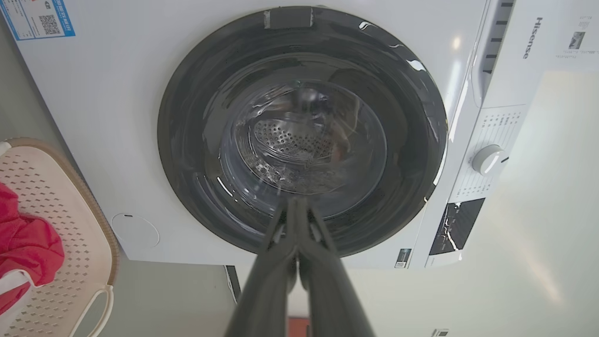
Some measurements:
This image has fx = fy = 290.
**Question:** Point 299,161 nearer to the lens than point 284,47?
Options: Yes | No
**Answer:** No

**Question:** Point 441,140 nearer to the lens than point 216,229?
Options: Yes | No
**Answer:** Yes

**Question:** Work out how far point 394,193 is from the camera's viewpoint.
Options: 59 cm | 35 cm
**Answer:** 59 cm

